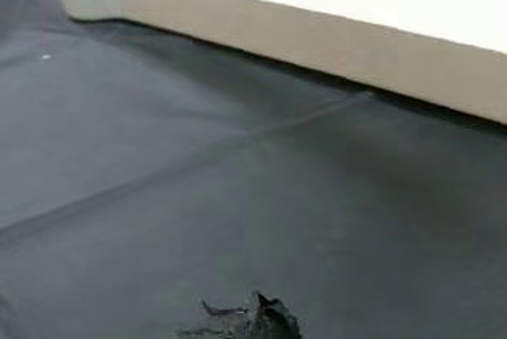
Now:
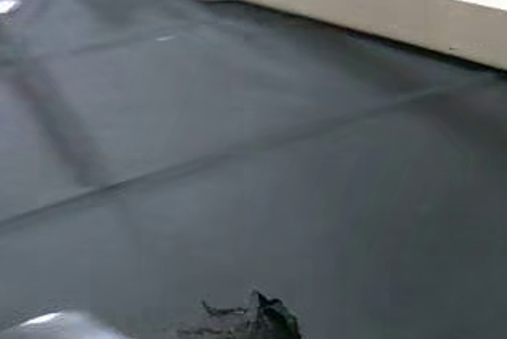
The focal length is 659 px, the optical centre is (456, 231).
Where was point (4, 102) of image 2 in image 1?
out of view
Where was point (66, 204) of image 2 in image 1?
out of view
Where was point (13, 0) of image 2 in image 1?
out of view
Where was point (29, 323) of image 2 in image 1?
out of view
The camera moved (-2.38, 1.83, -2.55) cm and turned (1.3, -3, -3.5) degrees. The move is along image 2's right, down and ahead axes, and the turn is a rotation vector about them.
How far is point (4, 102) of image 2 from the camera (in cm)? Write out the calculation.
Match in image 1: out of view, so can't triangulate
Depth by eye: about 34.5 cm
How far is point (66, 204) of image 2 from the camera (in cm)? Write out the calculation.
Match in image 1: out of view, so can't triangulate
Depth by eye: about 25.9 cm
